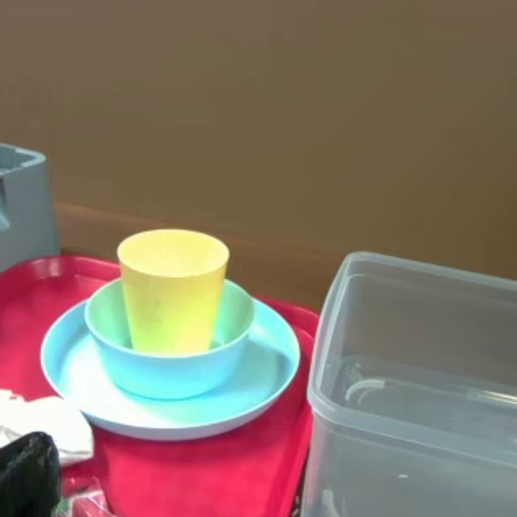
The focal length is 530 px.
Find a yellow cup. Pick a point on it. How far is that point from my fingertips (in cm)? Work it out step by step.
Where the fingertips would meet: at (313, 460), depth ~ 9.5 cm
Yellow cup: at (173, 258), depth ~ 37.4 cm
Forward = object depth - fingertip depth = 37.4 - 9.5 = 27.9 cm
Right of the fingertips ~ -9.9 cm
Down from the fingertips ~ -3.9 cm
Distance = sqrt(forward**2 + right**2 + down**2) = sqrt(27.9**2 + (-9.9)**2 + (-3.9)**2) = 29.9 cm
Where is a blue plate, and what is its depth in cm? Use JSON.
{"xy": [201, 416], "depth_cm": 34.6}
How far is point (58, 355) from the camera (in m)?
0.375
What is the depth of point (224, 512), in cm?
29.6
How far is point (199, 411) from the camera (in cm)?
34.9
